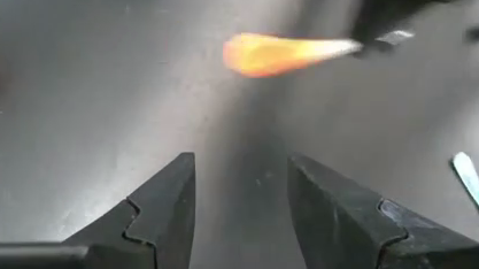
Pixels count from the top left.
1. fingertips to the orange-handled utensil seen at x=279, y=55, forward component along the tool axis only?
about 0.242 m
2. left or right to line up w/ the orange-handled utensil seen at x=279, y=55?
right
